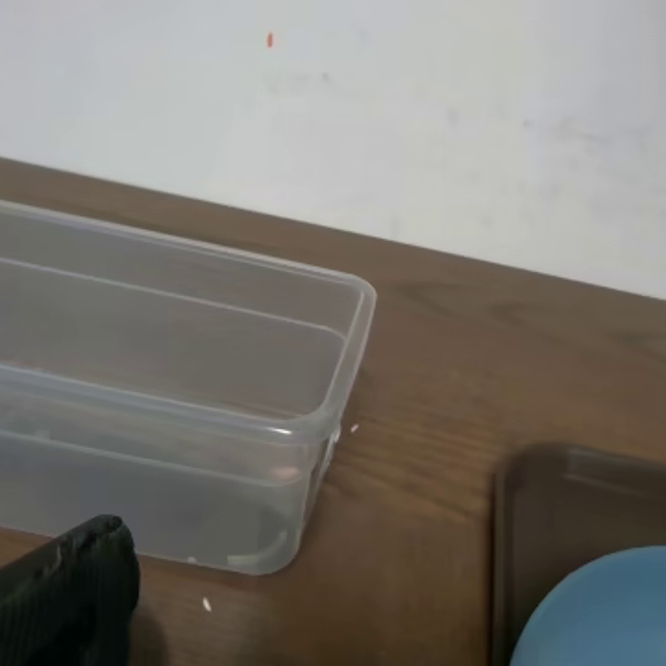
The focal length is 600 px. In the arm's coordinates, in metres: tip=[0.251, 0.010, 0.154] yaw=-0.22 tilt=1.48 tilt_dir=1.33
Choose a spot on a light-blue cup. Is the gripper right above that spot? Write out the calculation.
Light-blue cup: pixel (616, 618)
Where the gripper would land: below the image
Offset right in the image ≈ 0.135 m
Offset up in the image ≈ 0.108 m
Image right, in the arm's axes = (cos(yaw), sin(yaw)) = (cos(-0.22), sin(-0.22)) = (0.976, -0.218)
Image up, in the arm's axes = (-sin(yaw), cos(yaw)) = (0.218, 0.976)
Move = offset right * image right + offset up * image up = 0.135 * (0.976, -0.218) + 0.108 * (0.218, 0.976) = (0.155, 0.076) m
Target = tip + move = (0.251, 0.010) + (0.155, 0.076) = (0.406, 0.086) m
Length of the move = sqrt(0.155^2 + 0.076^2) = 0.173 m
Lined up (within 0.02 m)? 0.173 >= 0.02, so no
